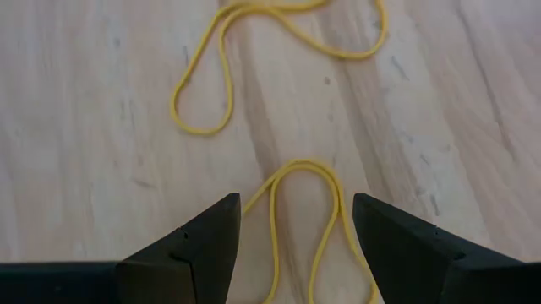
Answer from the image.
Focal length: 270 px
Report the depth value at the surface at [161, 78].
roughly 136 millimetres
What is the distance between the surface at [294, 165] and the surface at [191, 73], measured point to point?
roughly 69 millimetres
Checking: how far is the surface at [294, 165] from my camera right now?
roughly 128 millimetres
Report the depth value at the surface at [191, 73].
roughly 136 millimetres
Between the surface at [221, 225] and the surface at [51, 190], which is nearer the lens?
the surface at [221, 225]
